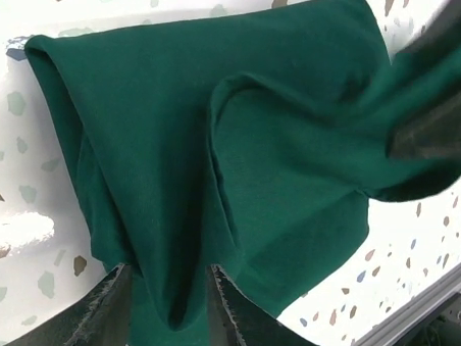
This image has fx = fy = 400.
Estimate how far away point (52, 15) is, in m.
0.21
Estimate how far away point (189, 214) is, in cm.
18.4
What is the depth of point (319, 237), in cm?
26.8
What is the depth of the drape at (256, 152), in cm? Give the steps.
Actual size ≈ 17.9 cm
Edge pixels: (82, 211), (448, 88)
Size in pixels = √((448 - 82)² + (211 - 88)²) = 386 px
Depth = focal length × actual size / size in pixels = 400 × 17.9 / 386 = 18.5 cm
